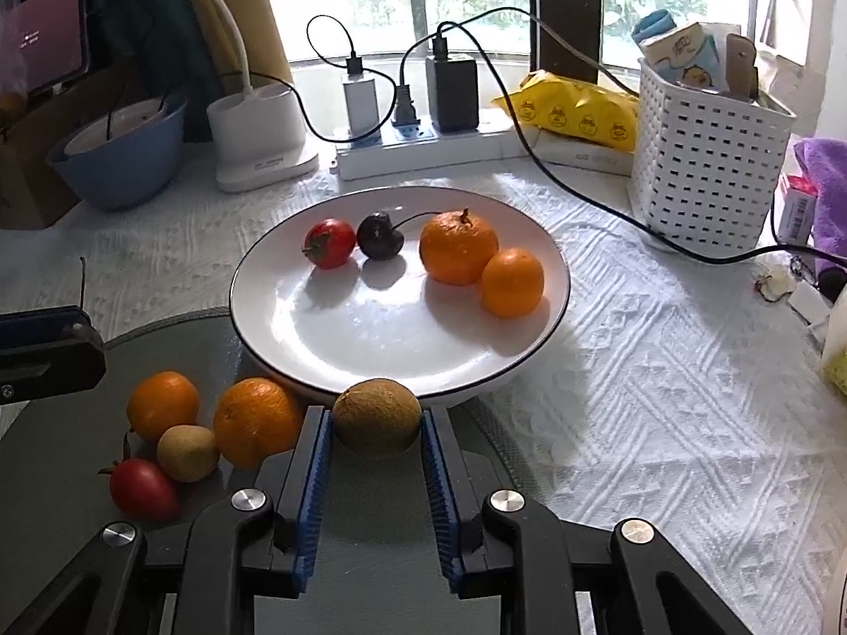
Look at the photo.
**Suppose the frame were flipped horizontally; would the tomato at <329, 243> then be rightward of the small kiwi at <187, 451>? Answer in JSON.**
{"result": "no"}

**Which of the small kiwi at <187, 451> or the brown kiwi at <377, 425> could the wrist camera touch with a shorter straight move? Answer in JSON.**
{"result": "the brown kiwi"}

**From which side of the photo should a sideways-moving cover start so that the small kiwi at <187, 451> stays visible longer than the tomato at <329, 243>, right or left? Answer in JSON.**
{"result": "right"}

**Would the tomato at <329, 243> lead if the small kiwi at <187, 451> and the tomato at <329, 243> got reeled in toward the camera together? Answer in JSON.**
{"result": "no"}

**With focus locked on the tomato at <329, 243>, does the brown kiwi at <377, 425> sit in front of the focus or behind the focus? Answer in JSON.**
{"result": "in front of the focus"}

